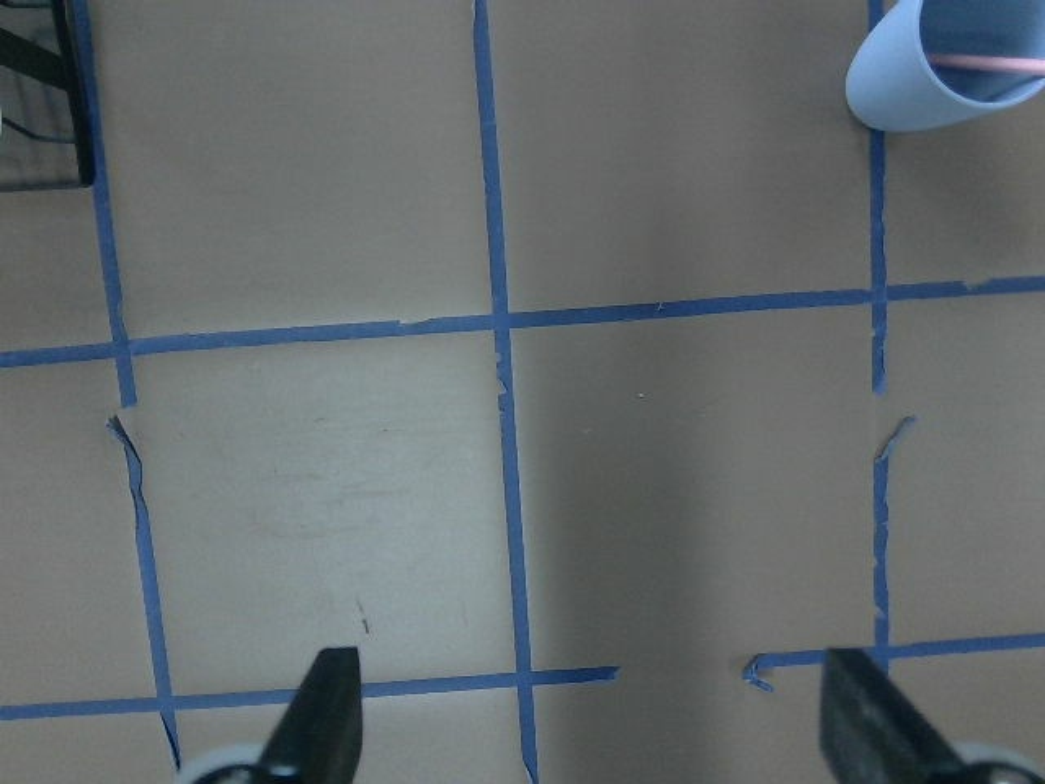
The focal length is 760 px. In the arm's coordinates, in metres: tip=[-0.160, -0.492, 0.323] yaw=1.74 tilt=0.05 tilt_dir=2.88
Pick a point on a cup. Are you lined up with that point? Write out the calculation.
Cup: pixel (898, 90)
Spot straight below the gripper: (539, 449)
Error right in the image ≈ 0.192 m
Error up in the image ≈ 0.197 m
Image right, in the arm's axes = (cos(yaw), sin(yaw)) = (cos(1.74), sin(1.74)) = (-0.168, 0.986)
Image up, in the arm's axes = (-sin(yaw), cos(yaw)) = (-0.986, -0.168)
Move = error right * image right + error up * image up = 0.192 * (-0.168, 0.986) + 0.197 * (-0.986, -0.168) = (-0.226, 0.156) m
Target = tip + move = (-0.160, -0.492) + (-0.226, 0.156) = (-0.386, -0.336) m
Distance to move = sqrt((-0.226)^2 + 0.156^2) = 0.275 m
Lined up (within 0.02 m)? 0.275 >= 0.02, so no
